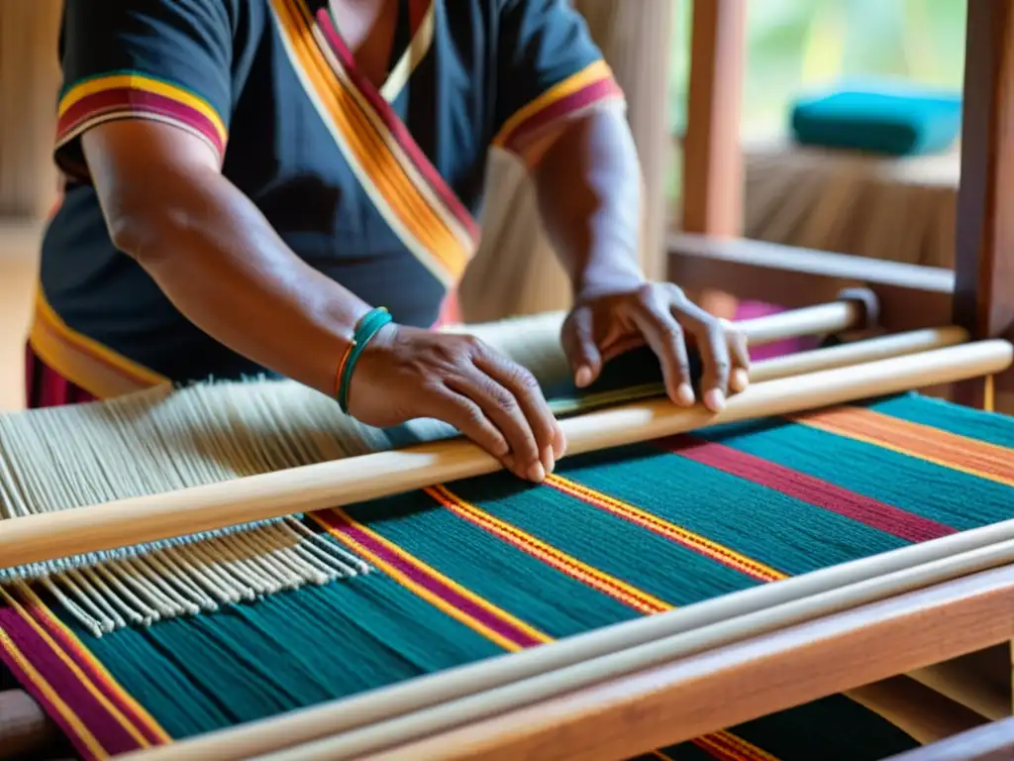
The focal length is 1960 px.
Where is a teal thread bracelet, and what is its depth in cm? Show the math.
Location: (356, 349)
Edges: (338, 403), (378, 306)
Apparent span = sqrt((378 - 338)**2 + (403 - 306)**2) = 105 px
Real span ~ 7.5 cm
Distance = focal length * real span / apparent span = 1960 * 7.5 / 105 = 140.0 cm
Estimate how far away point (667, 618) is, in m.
1.159
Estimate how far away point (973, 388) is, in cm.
172.6
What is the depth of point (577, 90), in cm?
181.3
